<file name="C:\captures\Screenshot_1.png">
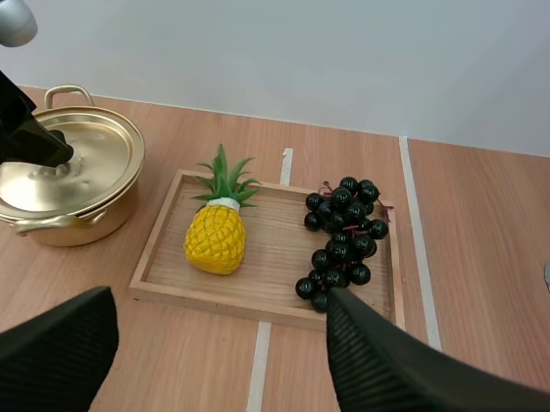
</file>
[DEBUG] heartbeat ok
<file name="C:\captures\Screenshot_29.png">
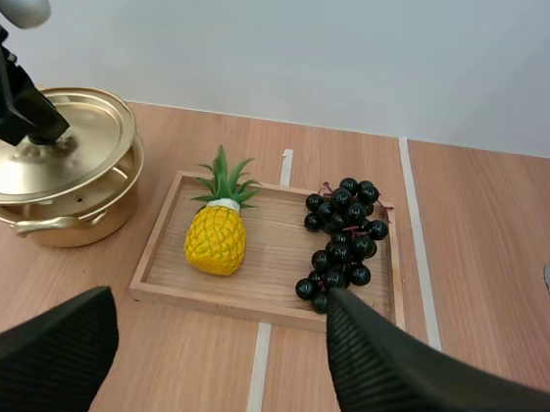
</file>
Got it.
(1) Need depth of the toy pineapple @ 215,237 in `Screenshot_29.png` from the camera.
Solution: 35.1 centimeters
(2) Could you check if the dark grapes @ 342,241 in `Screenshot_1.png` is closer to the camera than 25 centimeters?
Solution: Nope
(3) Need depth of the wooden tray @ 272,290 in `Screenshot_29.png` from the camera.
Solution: 38.3 centimeters
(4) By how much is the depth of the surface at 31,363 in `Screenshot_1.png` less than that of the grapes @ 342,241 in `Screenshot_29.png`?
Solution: 30.2 centimeters
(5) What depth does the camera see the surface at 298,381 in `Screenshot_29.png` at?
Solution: 34.0 centimeters
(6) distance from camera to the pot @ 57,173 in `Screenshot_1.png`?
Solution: 37.0 centimeters
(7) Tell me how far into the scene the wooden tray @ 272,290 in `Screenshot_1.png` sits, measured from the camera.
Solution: 38.3 centimeters
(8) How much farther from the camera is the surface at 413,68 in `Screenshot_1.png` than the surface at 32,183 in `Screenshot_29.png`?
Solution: 14.0 centimeters
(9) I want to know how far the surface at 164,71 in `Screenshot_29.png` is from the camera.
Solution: 52.2 centimeters
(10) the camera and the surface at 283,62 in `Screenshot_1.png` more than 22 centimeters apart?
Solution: Yep
